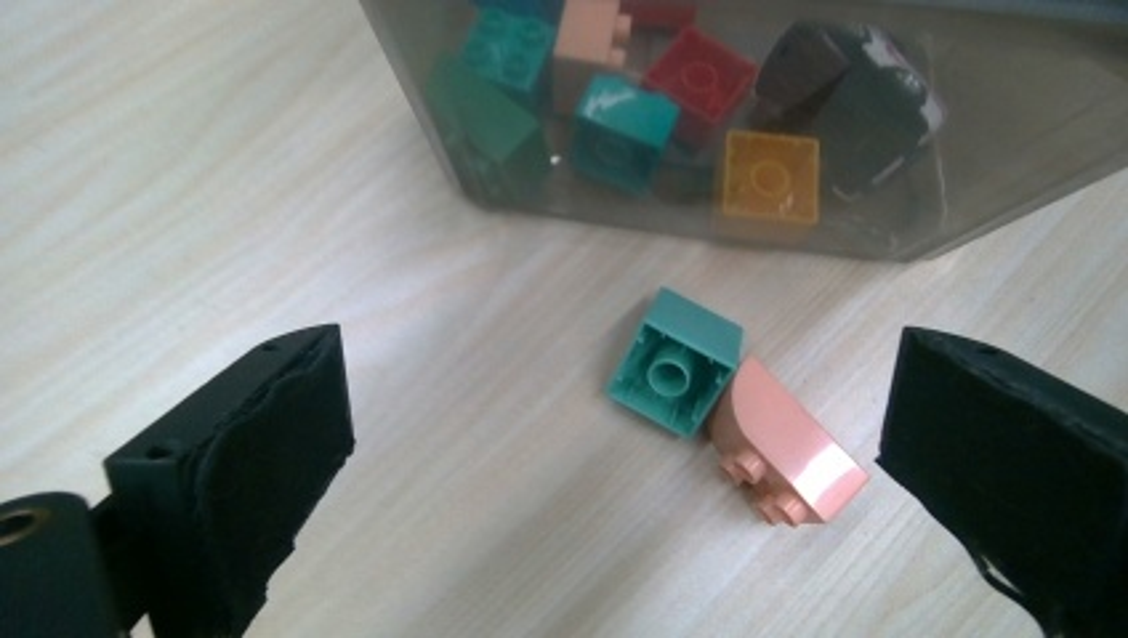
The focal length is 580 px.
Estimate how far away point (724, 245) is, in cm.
22.0
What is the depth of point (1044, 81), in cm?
11.3
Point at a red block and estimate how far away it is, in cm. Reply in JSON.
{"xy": [703, 75], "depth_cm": 12.6}
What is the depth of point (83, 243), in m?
0.214
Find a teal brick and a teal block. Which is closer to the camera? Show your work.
Teal brick: pixel (506, 46), depth ≈ 12.9 cm
Teal block: pixel (679, 365), depth ≈ 17.9 cm
Comparison: 12.9 < 17.9
Closer to the camera: teal brick
